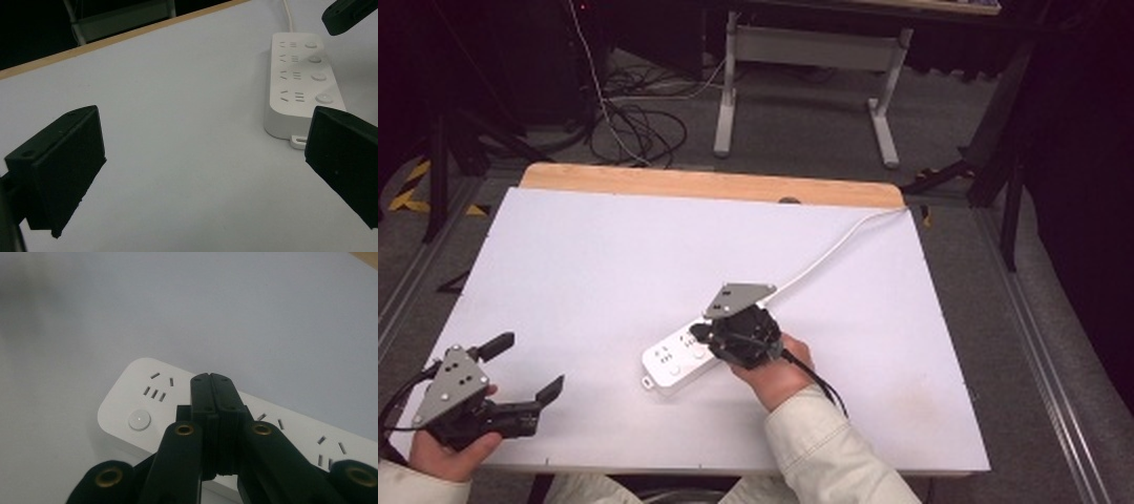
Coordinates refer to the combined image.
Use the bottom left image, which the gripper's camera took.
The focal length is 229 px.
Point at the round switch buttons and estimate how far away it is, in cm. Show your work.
Pixel: (139, 420)
Edge pixels: (132, 427), (147, 412)
Span in pixels = √((147 - 132)² + (427 - 412)²) = 21 px
Real span ≈ 1.5 cm
Depth = focal length × real span / span in pixels = 229 × 1.5 / 21 = 16.4 cm
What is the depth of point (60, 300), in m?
0.266
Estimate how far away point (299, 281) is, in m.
0.307
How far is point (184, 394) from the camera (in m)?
0.171
